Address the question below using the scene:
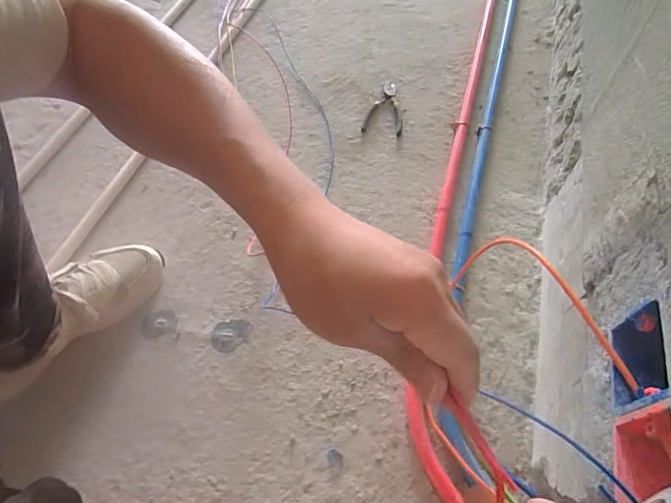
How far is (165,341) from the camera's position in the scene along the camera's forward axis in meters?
0.627

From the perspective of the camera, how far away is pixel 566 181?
0.639 meters

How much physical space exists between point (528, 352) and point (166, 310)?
1.751 feet

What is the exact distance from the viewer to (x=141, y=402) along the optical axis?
22.59 inches

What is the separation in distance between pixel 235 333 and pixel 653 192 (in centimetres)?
52.7

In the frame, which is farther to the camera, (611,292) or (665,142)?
(611,292)

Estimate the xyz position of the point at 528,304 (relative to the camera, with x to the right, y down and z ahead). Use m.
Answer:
(0.285, 0.078, 0.626)

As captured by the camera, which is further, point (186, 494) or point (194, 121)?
point (186, 494)

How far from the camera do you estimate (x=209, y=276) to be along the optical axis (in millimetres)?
683

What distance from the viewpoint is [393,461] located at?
0.528 m

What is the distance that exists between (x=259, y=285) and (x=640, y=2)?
0.622m

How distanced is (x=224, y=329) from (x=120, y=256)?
197 mm

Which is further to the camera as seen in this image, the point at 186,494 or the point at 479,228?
the point at 479,228

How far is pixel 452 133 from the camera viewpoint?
0.835 m

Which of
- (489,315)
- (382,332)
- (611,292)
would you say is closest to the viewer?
(382,332)

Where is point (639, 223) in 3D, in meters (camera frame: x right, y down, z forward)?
(0.277, -0.025, 0.385)

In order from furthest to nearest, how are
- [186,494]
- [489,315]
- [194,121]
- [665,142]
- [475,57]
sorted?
[475,57] → [489,315] → [186,494] → [665,142] → [194,121]

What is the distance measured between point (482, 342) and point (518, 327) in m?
0.058

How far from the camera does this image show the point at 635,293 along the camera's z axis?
366mm

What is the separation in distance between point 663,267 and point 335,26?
3.095 ft

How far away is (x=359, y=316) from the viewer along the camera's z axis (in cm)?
21.5

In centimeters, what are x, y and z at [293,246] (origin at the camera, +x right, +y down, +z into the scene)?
(-2.3, -0.3, 23.2)

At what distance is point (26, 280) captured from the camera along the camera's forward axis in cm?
47.8
